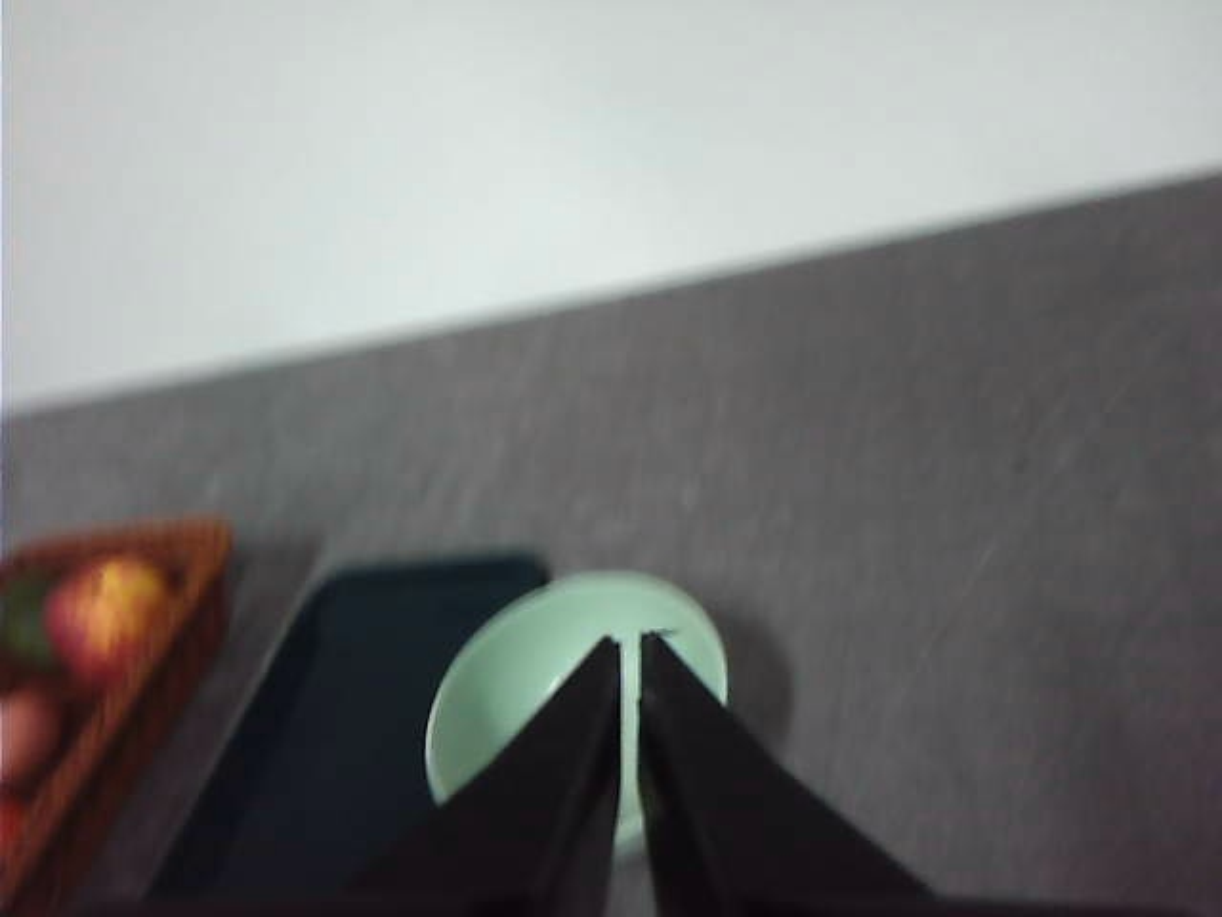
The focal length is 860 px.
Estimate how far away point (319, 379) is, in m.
0.79
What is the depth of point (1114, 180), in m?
0.64
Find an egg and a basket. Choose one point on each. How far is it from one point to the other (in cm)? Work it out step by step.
Egg: at (31, 721), depth: about 48.6 cm
Basket: at (121, 726), depth: about 44.6 cm
Offset in the image plane: about 7.6 cm
Depth offset = 48.6 - 44.6 = 4.0 cm
Distance = sqrt(offset in the image plane^2 + depth offset^2) = sqrt(7.6^2 + 4.0^2) = 8.6 cm
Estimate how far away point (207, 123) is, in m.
0.71
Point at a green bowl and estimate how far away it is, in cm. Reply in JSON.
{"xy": [503, 677], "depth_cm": 41.8}
